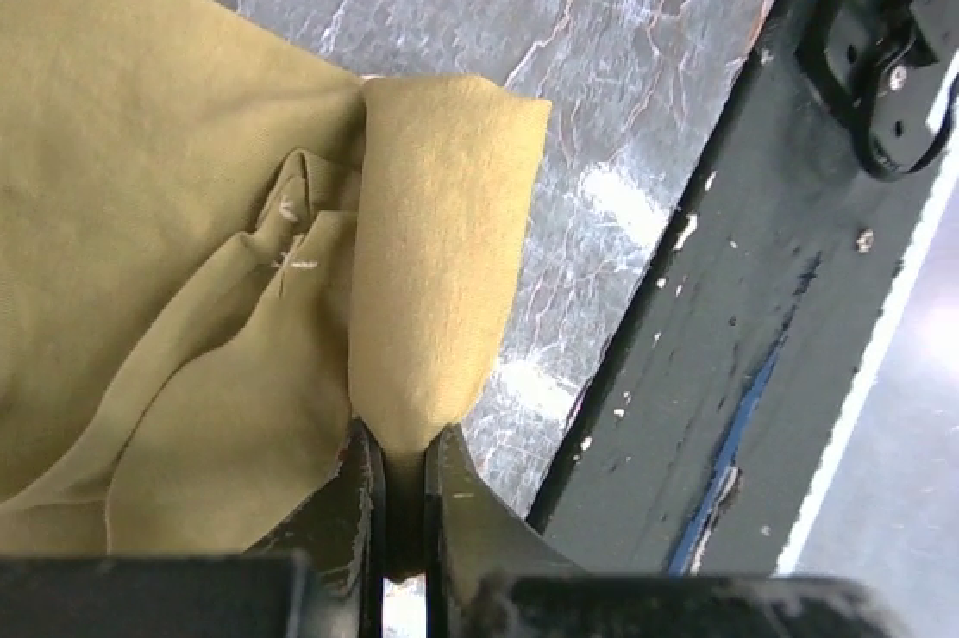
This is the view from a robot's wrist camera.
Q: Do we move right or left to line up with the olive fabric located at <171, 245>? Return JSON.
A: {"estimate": "left"}
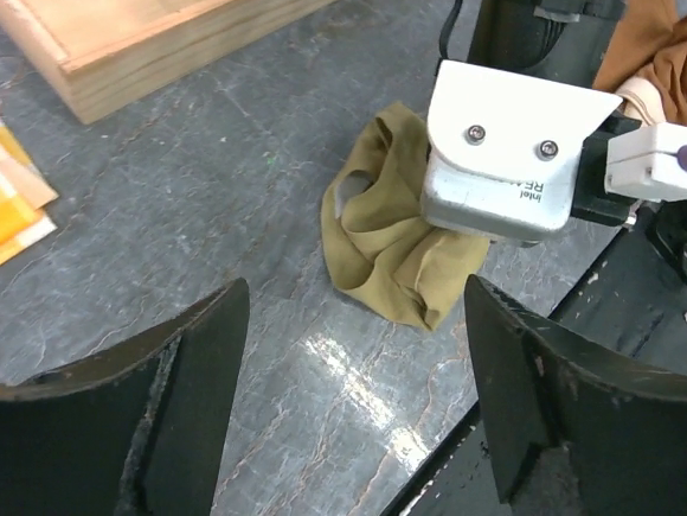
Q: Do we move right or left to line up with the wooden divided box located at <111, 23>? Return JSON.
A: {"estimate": "left"}
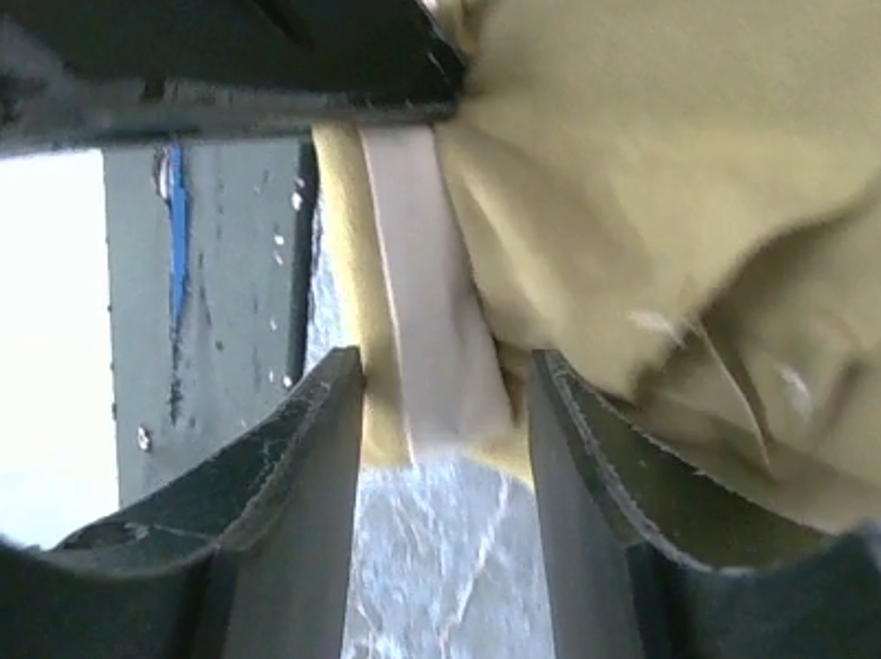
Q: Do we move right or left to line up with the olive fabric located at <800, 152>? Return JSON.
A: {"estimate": "right"}
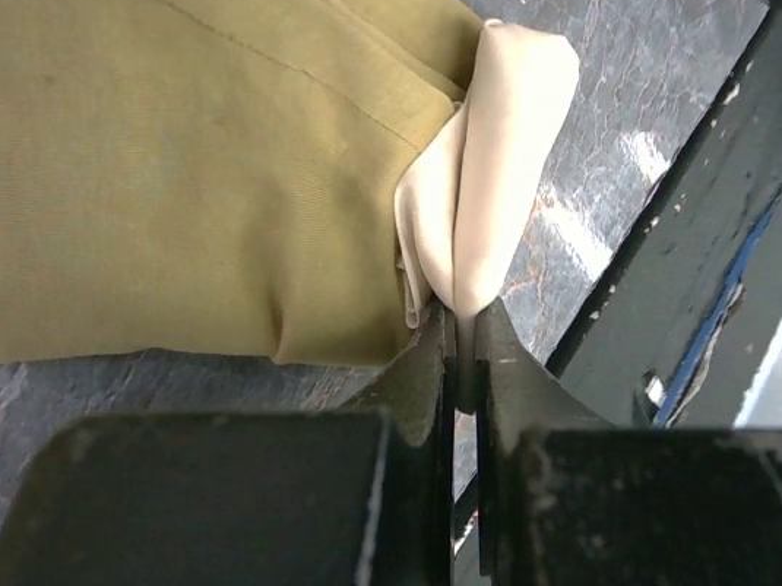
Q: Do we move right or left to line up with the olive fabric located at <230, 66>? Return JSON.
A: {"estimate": "left"}
